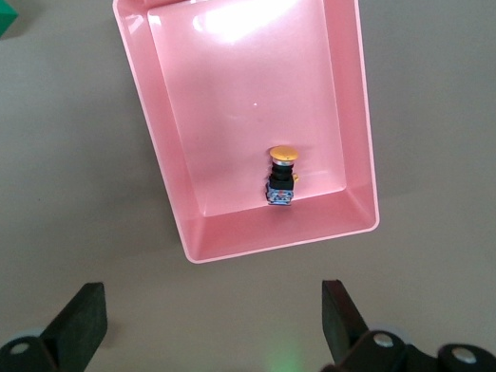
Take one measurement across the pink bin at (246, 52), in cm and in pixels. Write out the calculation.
Actual size ~ 24.3 cm
Opposite edges: (150, 132), (365, 84)
Size in pixels = sqrt((365 - 150)**2 + (132 - 84)**2) = 220 px
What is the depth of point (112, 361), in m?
0.644
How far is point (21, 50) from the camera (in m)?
0.475
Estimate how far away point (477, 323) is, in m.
0.628
